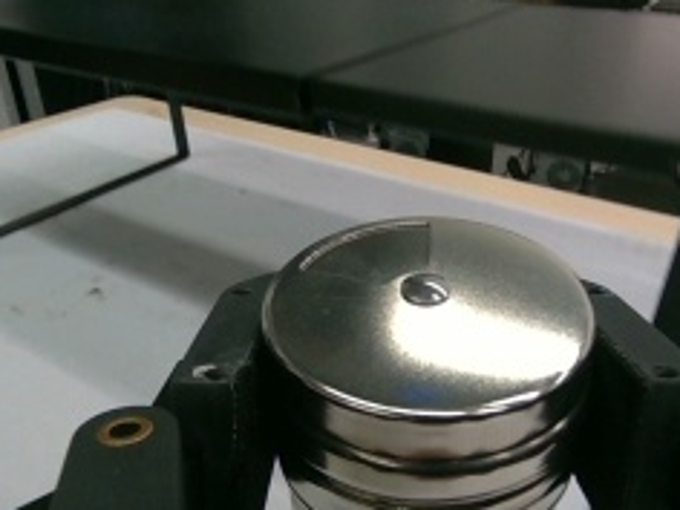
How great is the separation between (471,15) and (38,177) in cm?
37.9

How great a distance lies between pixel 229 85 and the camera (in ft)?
0.692

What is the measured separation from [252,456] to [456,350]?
28mm

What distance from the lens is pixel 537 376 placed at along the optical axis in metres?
0.068

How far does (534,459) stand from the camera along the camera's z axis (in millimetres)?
69

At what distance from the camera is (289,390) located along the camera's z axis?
2.84 inches

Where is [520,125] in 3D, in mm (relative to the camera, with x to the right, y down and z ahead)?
(46, -33, 162)

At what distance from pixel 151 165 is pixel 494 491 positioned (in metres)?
0.498

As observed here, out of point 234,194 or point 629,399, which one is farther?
point 234,194

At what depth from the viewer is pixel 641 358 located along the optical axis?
7.3 cm

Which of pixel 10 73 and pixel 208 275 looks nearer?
pixel 208 275

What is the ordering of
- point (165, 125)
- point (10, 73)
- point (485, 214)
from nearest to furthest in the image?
point (485, 214)
point (165, 125)
point (10, 73)

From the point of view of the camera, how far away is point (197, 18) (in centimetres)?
28.8

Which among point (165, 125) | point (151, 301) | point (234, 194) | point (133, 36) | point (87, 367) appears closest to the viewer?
point (133, 36)

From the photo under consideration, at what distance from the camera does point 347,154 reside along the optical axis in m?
0.551

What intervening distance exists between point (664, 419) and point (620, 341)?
0.011 m

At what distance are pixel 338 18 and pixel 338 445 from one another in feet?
0.837

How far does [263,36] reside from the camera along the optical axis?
0.252m

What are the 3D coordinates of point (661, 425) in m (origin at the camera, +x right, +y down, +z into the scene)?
(0.036, 0.019, 0.069)

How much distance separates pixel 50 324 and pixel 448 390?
31.7 cm

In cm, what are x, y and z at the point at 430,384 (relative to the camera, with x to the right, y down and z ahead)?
(1.0, 1.4, 6.7)

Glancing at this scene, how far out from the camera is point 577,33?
259 millimetres
